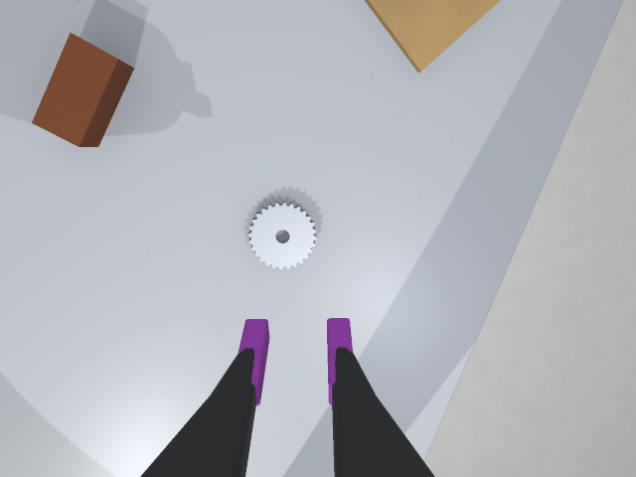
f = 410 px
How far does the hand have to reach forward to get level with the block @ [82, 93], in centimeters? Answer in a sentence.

In the pointing direction, the distance still to close between the jaws and the block @ [82, 93] is 17.1cm.

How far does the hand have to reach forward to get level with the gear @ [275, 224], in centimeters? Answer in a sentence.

In the pointing direction, the distance still to close between the jaws and the gear @ [275, 224] is 17.6cm.

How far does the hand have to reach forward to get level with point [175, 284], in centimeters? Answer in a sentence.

In the pointing direction, the distance still to close between the jaws and point [175, 284] is 16.1cm.

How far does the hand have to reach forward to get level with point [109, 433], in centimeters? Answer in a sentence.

In the pointing direction, the distance still to close between the jaws and point [109, 433] is 11.2cm.

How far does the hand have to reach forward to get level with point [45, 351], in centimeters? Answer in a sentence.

In the pointing direction, the distance still to close between the jaws and point [45, 351] is 13.3cm.

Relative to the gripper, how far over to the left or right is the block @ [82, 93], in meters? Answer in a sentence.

To line the gripper up with the block @ [82, 93], it needs to move 0.156m to the left.

